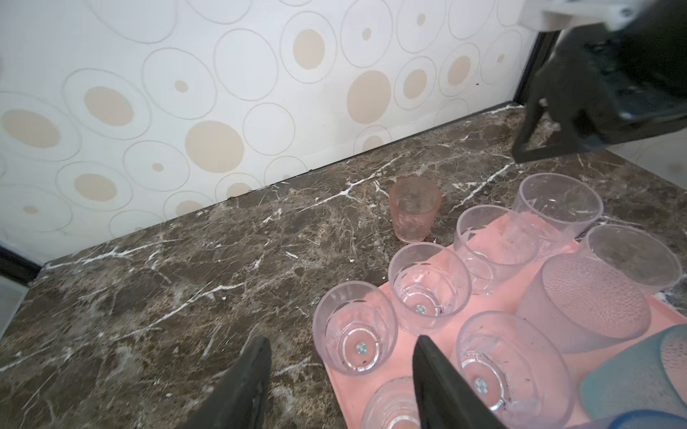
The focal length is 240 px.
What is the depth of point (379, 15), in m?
0.434
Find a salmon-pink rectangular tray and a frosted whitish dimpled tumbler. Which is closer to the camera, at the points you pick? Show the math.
Salmon-pink rectangular tray: pixel (354, 389), depth ≈ 27.5 cm
Frosted whitish dimpled tumbler: pixel (354, 320), depth ≈ 31.8 cm
Depths: 27.5 < 31.8
Closer to the camera: salmon-pink rectangular tray
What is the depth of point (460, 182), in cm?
46.3
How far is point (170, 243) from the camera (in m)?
0.464
